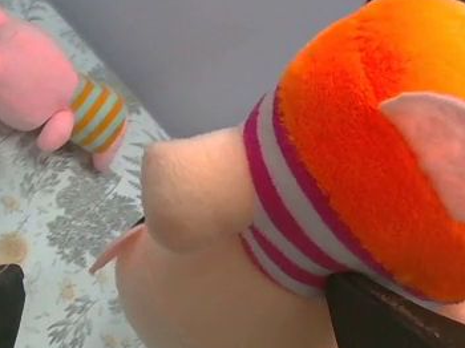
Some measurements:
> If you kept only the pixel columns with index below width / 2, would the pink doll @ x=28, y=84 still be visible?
yes
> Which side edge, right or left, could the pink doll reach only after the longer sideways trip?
right
